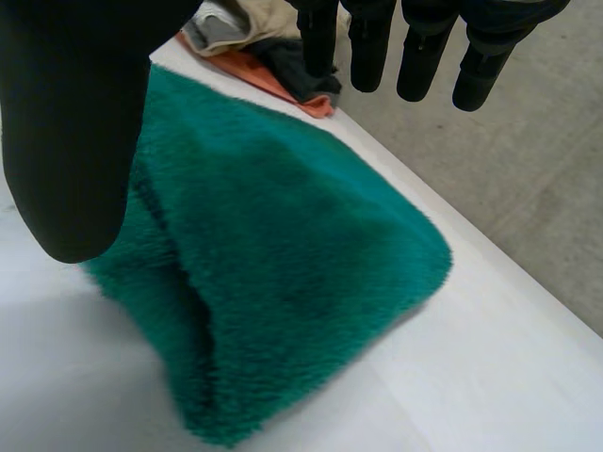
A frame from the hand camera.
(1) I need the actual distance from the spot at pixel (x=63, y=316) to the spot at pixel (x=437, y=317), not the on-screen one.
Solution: about 9.1 inches
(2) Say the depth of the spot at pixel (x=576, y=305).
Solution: about 22.2 inches
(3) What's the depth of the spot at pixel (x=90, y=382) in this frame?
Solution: about 4.9 inches
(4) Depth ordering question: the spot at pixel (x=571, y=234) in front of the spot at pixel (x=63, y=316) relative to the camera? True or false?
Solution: false
